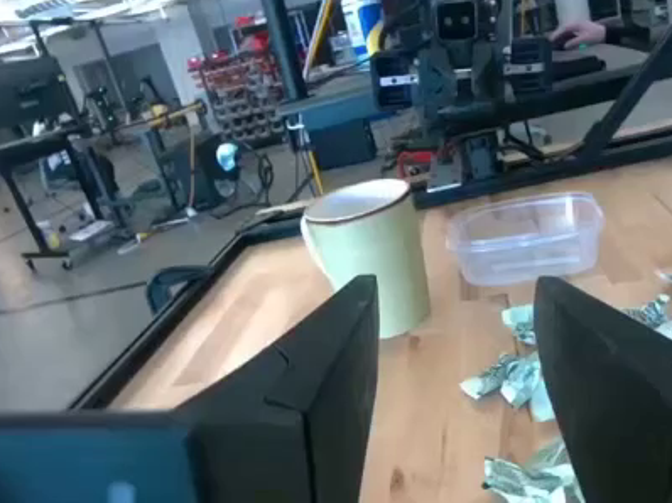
The approach-axis offset between the TCP and the pale cream mug is 25.8 centimetres.
The horizontal offset in the image from the tool tip to the pale cream mug is 4.7 centimetres to the left.
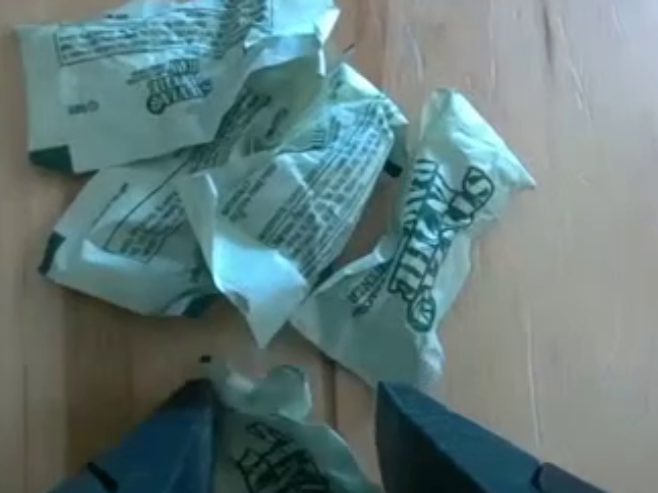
The approach-axis offset between the TCP and the green-and-white Stevia packet @ [369, 316] is 0.7 centimetres.
The horizontal offset in the image from the tool tip to the green-and-white Stevia packet @ [369, 316] is 1.0 centimetres to the right.
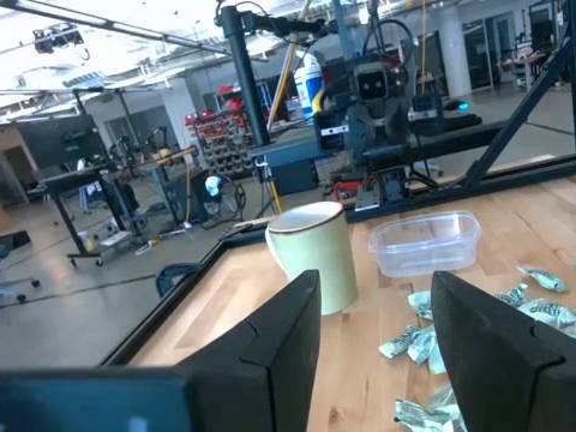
The approach-axis offset between the TCP and the pale cream mug is 26.5 centimetres.
The horizontal offset in the image from the tool tip to the pale cream mug is 3.7 centimetres to the left.
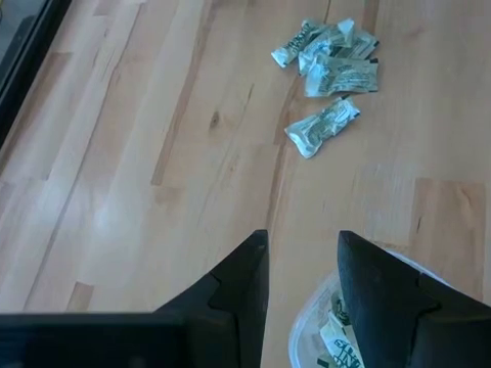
The approach-axis offset between the TCP and the small pale packet @ [322, 126] is 16.0 centimetres.
The horizontal offset in the image from the tool tip to the small pale packet @ [322, 126] is 2.7 centimetres to the right.
